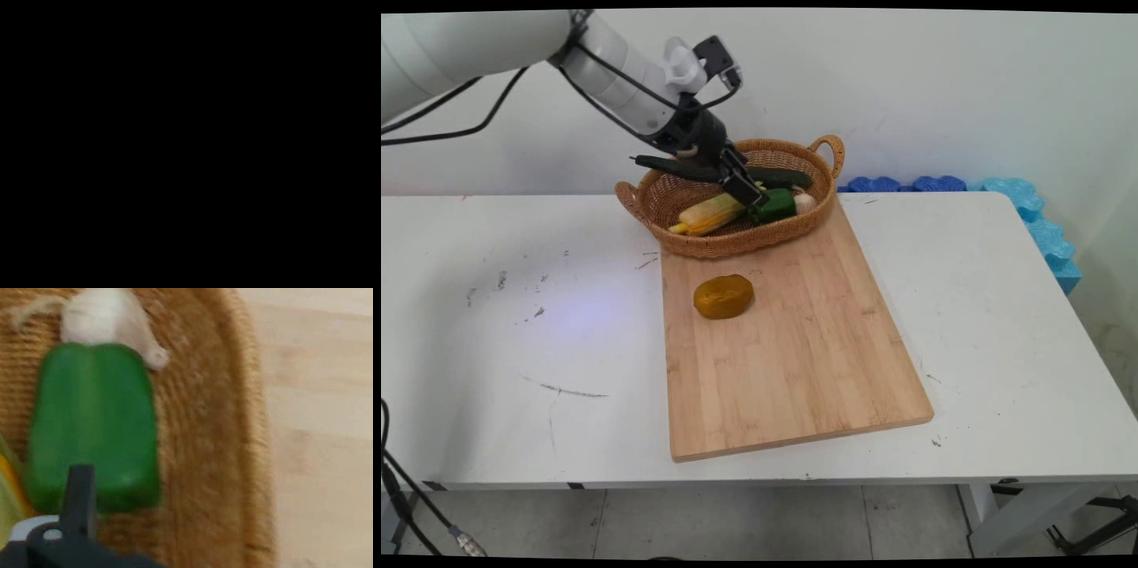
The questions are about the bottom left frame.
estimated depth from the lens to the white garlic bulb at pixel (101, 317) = 12.5 inches
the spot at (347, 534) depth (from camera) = 13.6 inches
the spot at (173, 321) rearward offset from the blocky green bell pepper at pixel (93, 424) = 2.7 inches
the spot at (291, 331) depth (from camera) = 15.0 inches
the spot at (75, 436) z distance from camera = 11.2 inches
